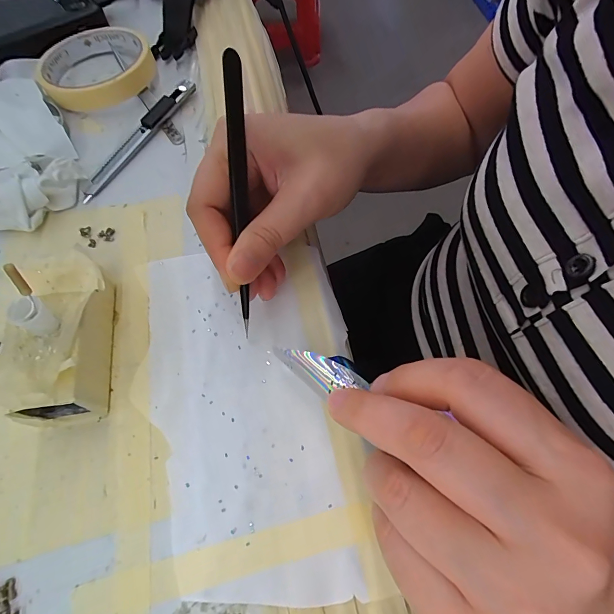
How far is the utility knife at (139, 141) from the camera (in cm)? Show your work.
Edges: (193, 82), (82, 201)
True size across the line of sight ≈ 12.0 cm
Apparent size = √((193 - 82)² + (201 - 82)²) = 163 px
Focal length ≈ 350 px
Distance = focal length × true size / apparent size = 350 × 12.0 / 163 = 25.8 cm
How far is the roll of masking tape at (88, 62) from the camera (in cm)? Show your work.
Edges: (35, 71), (156, 71)
True size across the line of sight ≈ 9.8 cm
Apparent size = 156 - 35 = 121 px
Distance = focal length × true size / apparent size = 350 × 9.8 / 121 = 28.3 cm
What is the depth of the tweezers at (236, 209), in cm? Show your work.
Edges: (231, 47), (247, 335)
True size across the line of sight ≈ 14.3 cm
Apparent size = √((247 - 231)² + (335 - 47)²) = 288 px
Distance = focal length × true size / apparent size = 350 × 14.3 / 288 = 17.4 cm
